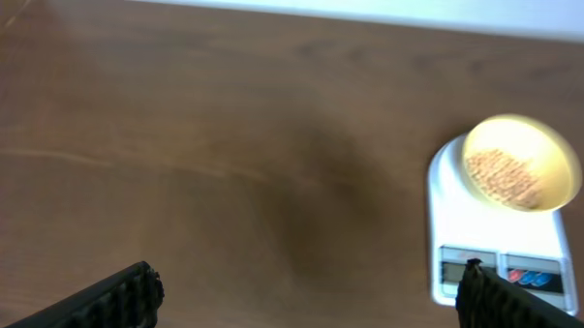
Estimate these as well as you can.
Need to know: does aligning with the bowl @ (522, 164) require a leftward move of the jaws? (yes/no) No
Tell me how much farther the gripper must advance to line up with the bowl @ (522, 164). Around 27.6 cm forward.
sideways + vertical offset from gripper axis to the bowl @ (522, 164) It's 25.6 cm right and 8.4 cm down in the gripper's frame.
